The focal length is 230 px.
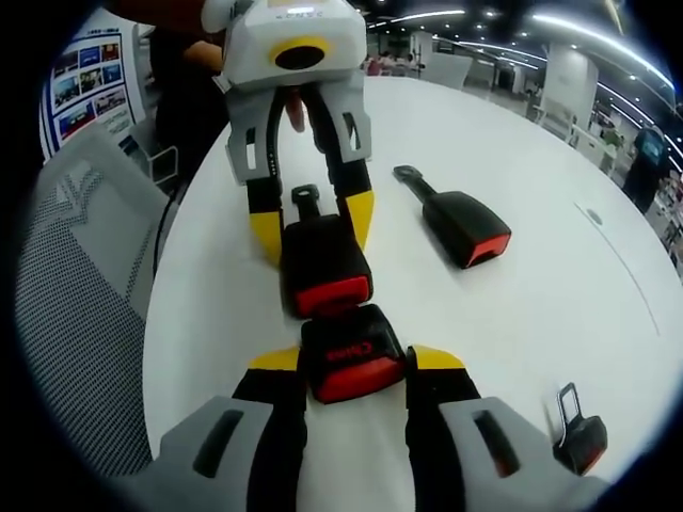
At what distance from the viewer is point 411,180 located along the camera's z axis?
0.232 metres

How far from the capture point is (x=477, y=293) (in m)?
0.146

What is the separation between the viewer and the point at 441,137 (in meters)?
0.358

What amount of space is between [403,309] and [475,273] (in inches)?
2.73

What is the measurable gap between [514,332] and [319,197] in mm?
214

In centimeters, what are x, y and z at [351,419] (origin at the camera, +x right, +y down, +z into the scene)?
(0.2, 9.0, 9.6)

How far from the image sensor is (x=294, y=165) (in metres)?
0.284

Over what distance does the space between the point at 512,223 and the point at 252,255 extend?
0.265 m

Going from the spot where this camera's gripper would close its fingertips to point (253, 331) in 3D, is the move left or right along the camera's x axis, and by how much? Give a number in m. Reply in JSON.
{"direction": "left", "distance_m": 0.066}

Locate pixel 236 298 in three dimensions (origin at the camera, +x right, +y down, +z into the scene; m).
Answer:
(-0.082, 0.034, 0.149)

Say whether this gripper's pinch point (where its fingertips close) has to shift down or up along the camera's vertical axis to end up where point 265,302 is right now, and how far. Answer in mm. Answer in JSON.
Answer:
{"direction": "up", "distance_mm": 27}

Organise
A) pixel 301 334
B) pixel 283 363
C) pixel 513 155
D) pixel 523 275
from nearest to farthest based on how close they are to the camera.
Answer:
pixel 283 363 → pixel 301 334 → pixel 523 275 → pixel 513 155

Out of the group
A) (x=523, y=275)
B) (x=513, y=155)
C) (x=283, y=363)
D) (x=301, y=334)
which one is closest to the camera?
(x=283, y=363)

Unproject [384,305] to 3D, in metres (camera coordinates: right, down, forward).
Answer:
(0.024, 0.035, 0.144)

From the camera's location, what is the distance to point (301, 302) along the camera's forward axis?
4.78 inches

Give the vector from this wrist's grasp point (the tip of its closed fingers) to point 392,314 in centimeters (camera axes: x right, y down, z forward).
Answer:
(2.4, -2.2, 1.5)

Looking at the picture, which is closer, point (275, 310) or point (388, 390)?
point (388, 390)

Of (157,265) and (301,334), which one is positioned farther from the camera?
(157,265)

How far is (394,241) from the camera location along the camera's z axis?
0.184 m

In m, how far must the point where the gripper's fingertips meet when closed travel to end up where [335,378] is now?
0.034

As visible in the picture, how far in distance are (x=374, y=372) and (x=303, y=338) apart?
1.68 inches

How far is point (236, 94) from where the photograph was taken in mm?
101

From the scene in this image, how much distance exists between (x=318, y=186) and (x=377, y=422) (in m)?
0.228

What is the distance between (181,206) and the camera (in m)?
0.241

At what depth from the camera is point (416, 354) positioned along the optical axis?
9.4 centimetres

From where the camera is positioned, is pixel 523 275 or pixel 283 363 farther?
pixel 523 275

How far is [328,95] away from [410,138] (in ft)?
0.914
